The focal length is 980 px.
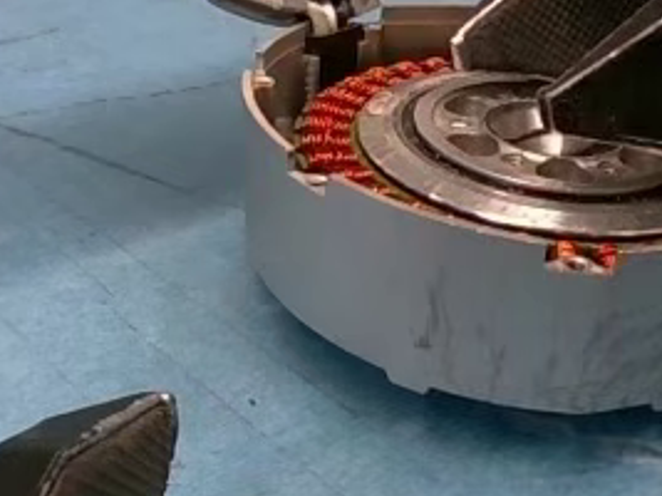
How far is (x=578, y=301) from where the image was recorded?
10.9cm

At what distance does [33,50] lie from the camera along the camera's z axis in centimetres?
23.8

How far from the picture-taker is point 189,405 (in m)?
0.133

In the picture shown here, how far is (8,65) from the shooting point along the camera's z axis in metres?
0.230

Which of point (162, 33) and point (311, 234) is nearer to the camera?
point (311, 234)

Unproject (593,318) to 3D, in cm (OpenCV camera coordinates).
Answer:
(3.1, 0.8, 11.1)

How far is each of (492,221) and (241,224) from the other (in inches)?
2.50

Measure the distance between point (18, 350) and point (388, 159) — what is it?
58mm

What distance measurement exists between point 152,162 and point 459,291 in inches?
3.82

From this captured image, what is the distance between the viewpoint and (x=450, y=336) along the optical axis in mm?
116

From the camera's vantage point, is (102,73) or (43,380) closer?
(43,380)

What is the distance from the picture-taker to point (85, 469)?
8.2cm

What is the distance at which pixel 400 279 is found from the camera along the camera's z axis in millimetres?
115

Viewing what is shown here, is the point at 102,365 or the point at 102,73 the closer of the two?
the point at 102,365

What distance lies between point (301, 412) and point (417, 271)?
0.101 feet

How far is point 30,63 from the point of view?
9.13 inches

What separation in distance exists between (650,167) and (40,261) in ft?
0.314

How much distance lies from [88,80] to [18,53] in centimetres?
2.2

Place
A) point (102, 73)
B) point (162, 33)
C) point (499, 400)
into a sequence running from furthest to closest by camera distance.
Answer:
point (162, 33)
point (102, 73)
point (499, 400)

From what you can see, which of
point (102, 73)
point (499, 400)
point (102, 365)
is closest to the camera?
point (499, 400)

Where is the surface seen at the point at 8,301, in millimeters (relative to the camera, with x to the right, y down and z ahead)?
(-48, 8, 152)

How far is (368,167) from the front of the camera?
0.135 m

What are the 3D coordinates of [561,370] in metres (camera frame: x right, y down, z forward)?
(0.028, 0.015, 0.115)
